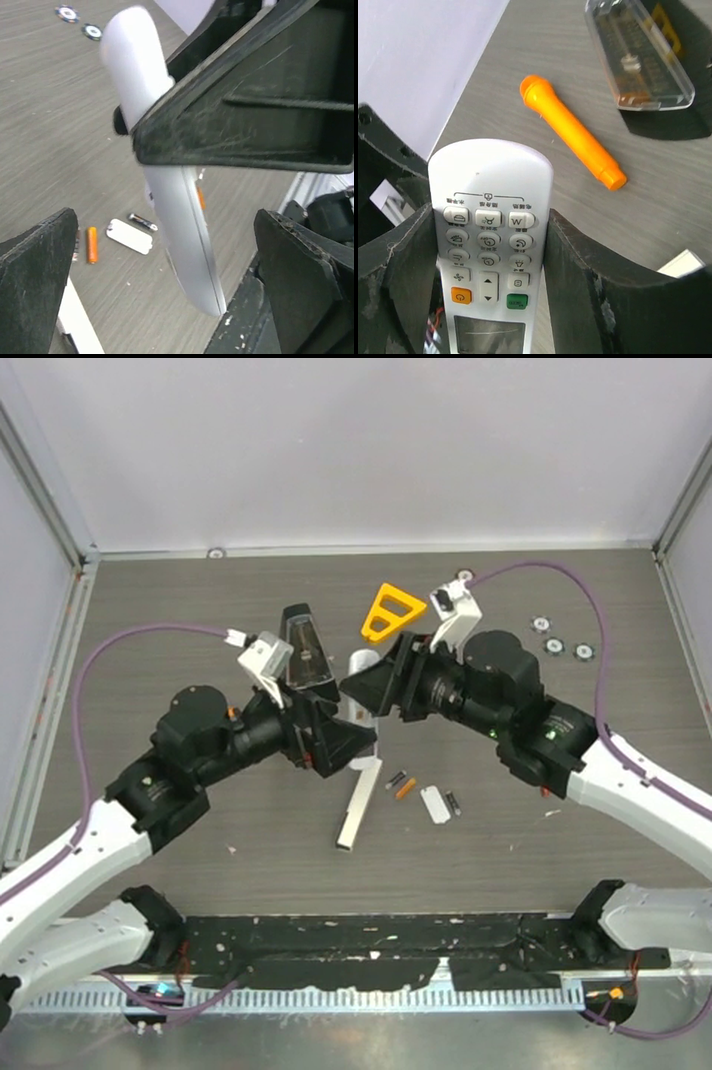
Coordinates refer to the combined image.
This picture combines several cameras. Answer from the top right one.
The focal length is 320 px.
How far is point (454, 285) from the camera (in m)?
0.144
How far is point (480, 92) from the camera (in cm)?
65.4
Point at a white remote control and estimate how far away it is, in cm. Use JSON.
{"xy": [490, 184], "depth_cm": 11.8}
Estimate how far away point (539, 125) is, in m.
0.520
